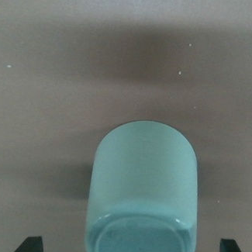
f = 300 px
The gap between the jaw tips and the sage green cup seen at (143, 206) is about 3.5cm.
